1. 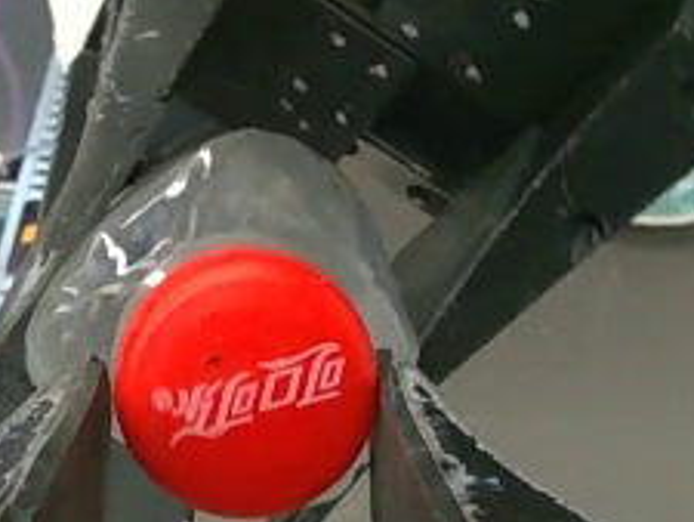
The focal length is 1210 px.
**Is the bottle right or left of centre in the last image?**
Left.

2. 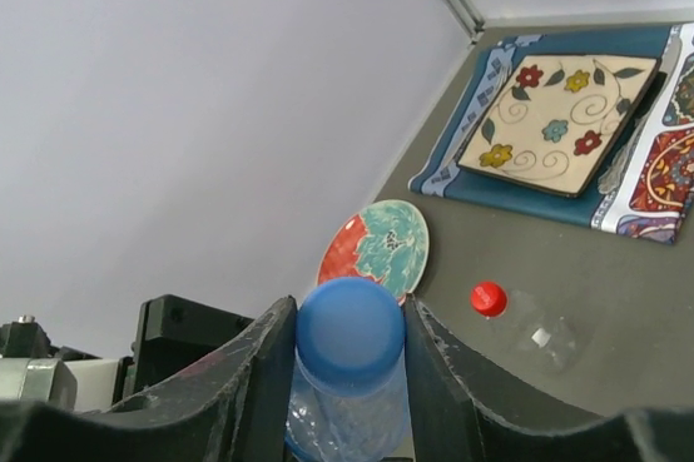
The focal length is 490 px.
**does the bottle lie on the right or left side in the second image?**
Right.

